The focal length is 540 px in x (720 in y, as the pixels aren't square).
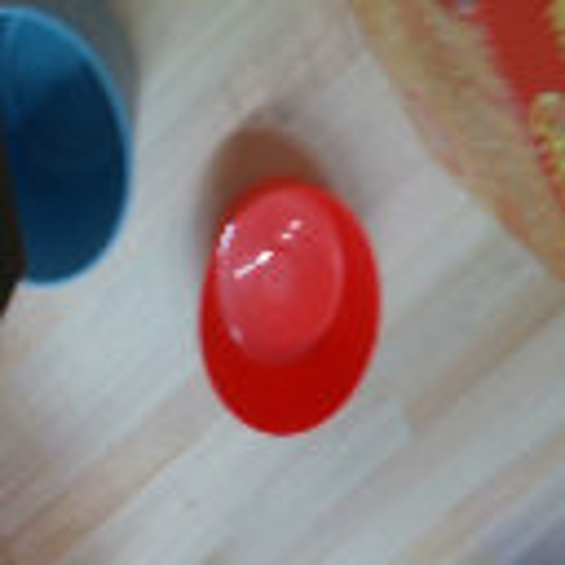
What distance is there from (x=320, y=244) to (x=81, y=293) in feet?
0.508

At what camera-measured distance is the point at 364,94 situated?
1.112 feet

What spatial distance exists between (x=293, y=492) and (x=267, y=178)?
0.618 feet

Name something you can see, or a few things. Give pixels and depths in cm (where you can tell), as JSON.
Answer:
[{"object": "orange box", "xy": [487, 112]}, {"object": "red bowl", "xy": [289, 302], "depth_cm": 37.0}, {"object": "blue cup", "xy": [55, 143], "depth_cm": 31.9}]

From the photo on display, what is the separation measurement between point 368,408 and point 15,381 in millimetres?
245

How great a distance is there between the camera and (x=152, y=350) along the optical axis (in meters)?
0.368

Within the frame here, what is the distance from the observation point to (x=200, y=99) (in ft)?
1.066

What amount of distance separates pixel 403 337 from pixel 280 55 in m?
0.174

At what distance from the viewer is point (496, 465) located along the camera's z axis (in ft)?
1.473

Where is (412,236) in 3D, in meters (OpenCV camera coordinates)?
(0.088, -0.023, 0.373)

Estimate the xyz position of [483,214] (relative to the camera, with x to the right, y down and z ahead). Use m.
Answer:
(0.138, -0.035, 0.379)

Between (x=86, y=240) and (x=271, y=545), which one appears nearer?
(x=86, y=240)

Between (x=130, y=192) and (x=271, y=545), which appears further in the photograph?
(x=271, y=545)

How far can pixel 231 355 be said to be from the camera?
360 mm

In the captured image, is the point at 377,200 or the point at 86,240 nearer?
the point at 86,240

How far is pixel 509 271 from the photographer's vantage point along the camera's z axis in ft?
1.294

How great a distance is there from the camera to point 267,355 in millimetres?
375

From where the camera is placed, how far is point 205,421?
0.390 m
